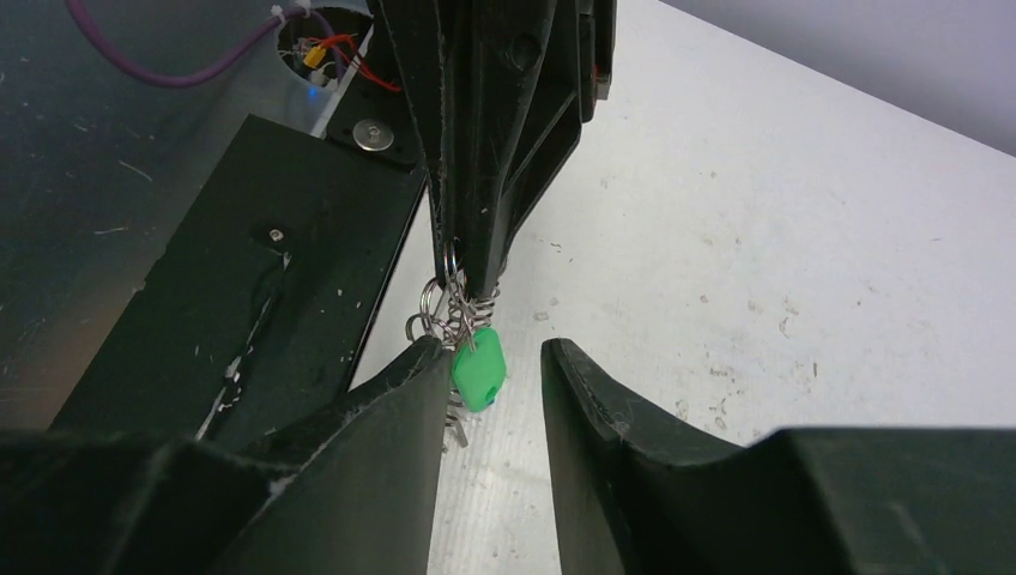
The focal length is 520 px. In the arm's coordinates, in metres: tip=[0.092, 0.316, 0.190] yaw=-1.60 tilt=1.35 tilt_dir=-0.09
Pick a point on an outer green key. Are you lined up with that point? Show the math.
Outer green key: at (477, 368)
Spot straight below the gripper: (469, 382)
Offset right in the image ~ 0.003 m
Offset up in the image ~ 0.005 m
Image right, in the arm's axes = (cos(yaw), sin(yaw)) = (cos(-1.60), sin(-1.60)) = (-0.029, -1.000)
Image up, in the arm's axes = (-sin(yaw), cos(yaw)) = (1.000, -0.029)
Move = offset right * image right + offset up * image up = 0.003 * (-0.029, -1.000) + 0.005 * (1.000, -0.029) = (0.005, -0.003) m
Target = tip + move = (0.092, 0.316) + (0.005, -0.003) = (0.097, 0.313) m
Distance to move = sqrt(0.005**2 + (-0.003)**2) = 0.006 m
Lined up (within 0.02 m)? 0.006 < 0.02, so yes
